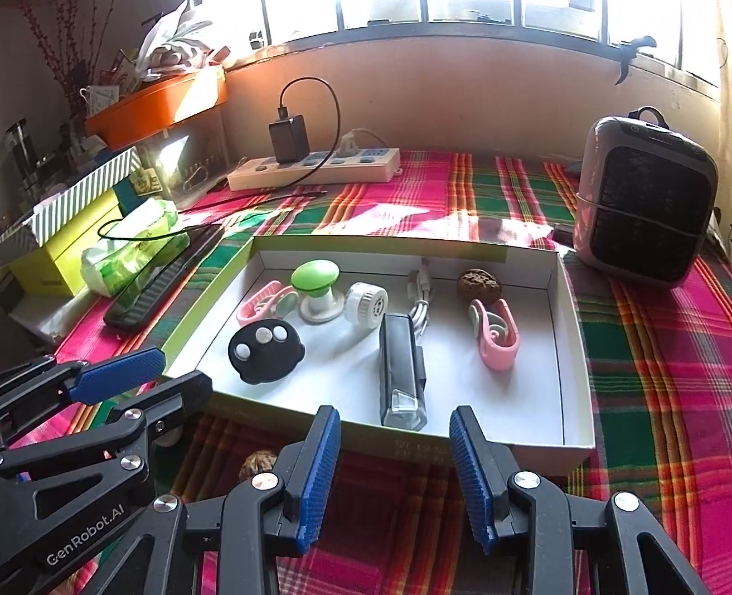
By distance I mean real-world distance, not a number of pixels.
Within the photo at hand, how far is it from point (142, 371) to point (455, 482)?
167 millimetres

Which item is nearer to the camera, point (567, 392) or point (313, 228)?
point (567, 392)

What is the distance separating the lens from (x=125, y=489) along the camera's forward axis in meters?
0.068

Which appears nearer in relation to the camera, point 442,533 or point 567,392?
point 442,533

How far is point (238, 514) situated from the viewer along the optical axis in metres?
0.062

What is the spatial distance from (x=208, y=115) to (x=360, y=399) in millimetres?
586

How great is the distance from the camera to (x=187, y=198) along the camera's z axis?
0.515 meters

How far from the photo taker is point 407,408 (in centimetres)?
14.7

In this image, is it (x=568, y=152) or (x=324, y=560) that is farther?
(x=568, y=152)

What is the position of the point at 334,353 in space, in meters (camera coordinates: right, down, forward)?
(-0.020, 0.035, 0.213)

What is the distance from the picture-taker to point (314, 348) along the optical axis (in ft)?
0.717

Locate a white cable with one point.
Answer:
(421, 295)

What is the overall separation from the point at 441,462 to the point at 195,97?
1.961 feet

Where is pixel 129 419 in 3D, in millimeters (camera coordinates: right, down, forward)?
(-87, 41, 96)

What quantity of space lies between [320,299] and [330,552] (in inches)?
6.22

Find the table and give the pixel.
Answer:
[700, 401]

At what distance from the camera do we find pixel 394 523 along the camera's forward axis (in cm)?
13.2

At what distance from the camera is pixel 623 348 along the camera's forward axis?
0.601ft

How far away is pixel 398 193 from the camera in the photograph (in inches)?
15.32
